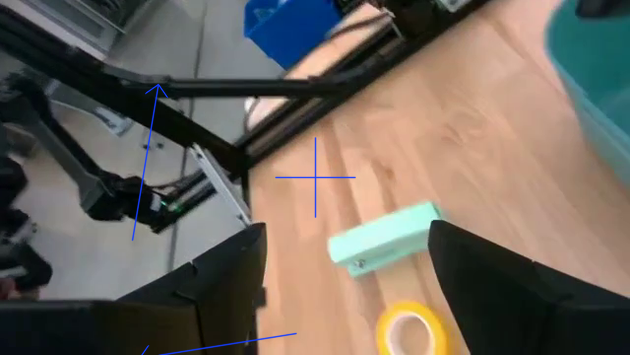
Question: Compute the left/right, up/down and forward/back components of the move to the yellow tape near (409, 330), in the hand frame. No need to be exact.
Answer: The displacement from the fingertips to the yellow tape near (409, 330) in the end-effector frame is 7 centimeters right, 17 centimeters down and 13 centimeters forward.

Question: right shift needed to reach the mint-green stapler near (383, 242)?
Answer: yes

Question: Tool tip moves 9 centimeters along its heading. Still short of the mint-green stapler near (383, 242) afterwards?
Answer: yes

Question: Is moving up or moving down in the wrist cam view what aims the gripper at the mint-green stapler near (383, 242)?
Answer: In the camera picture, the vertical way to aim at the mint-green stapler near (383, 242) is down.

